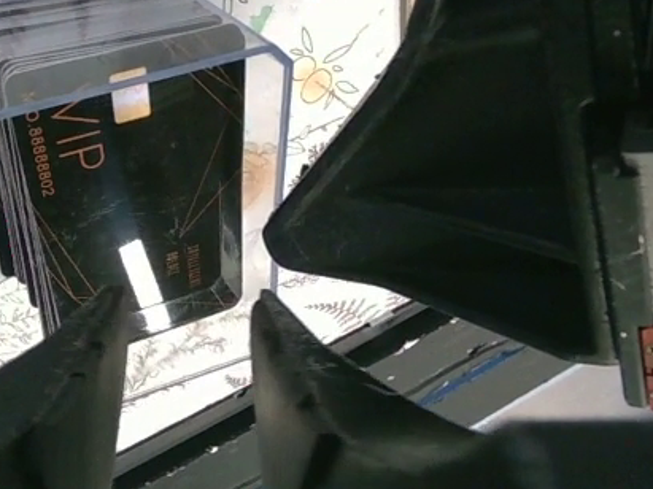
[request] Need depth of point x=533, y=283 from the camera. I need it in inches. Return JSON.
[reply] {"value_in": 5.6}
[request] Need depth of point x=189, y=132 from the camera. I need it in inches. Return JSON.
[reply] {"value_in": 6.2}
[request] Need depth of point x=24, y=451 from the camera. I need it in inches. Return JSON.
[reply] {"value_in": 2.4}
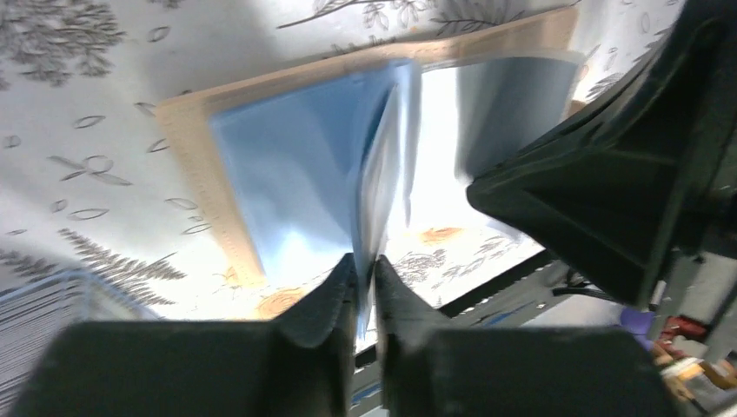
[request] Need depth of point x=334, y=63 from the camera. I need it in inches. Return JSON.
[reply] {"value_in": 4.8}
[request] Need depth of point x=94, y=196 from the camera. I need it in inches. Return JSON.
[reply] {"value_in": 4.7}
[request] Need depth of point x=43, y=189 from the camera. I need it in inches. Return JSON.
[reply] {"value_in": 4.4}
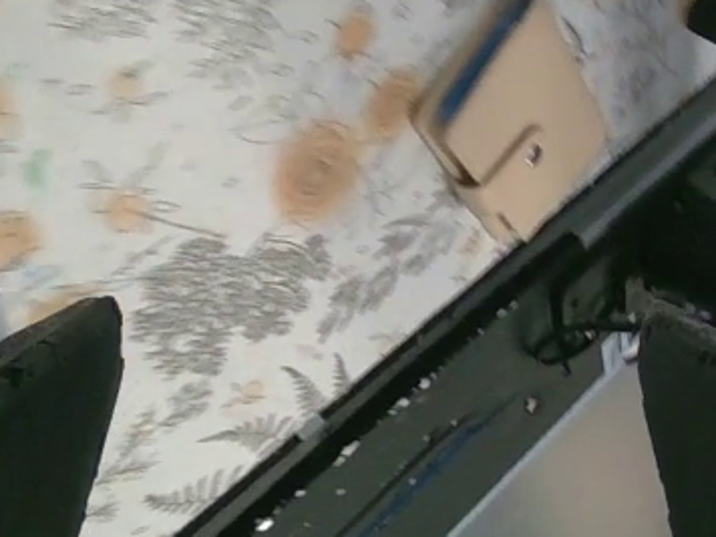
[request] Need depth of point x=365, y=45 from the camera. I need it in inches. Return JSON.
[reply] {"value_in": 12.4}
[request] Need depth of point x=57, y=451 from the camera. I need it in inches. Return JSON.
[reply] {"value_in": 4.8}
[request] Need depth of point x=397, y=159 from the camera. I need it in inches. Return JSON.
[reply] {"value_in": 13.9}
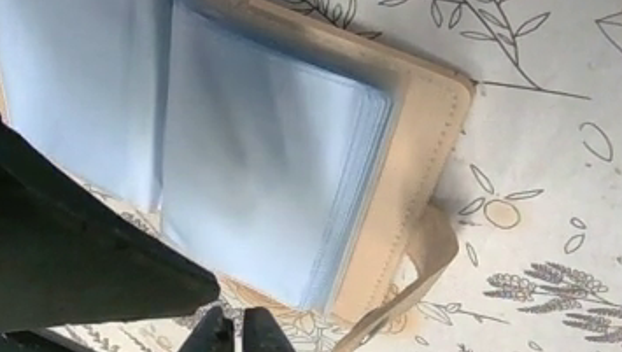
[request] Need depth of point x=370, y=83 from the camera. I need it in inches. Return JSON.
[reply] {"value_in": 7.2}
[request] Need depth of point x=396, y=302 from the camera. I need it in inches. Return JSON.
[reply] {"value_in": 8.8}
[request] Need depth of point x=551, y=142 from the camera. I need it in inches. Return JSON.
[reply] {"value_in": 7.1}
